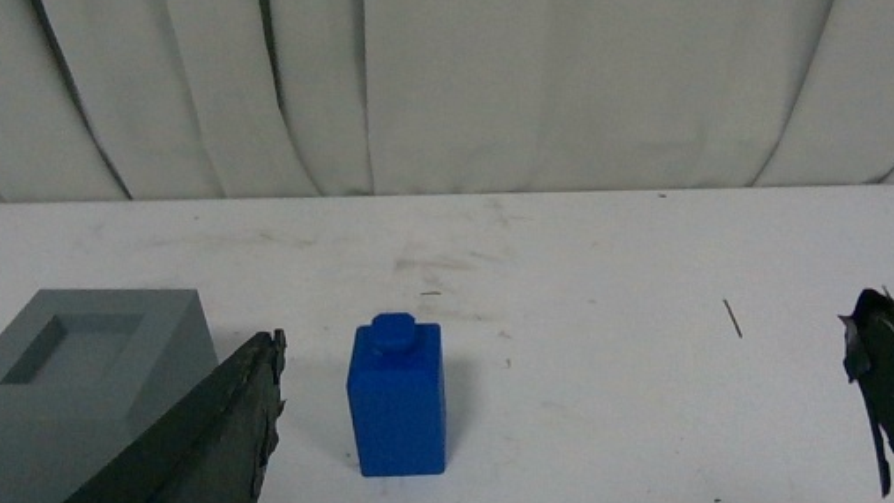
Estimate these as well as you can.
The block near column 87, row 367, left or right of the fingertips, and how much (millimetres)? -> 209 mm to the left.
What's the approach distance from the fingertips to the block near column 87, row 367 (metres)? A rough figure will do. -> ~0.18 m.
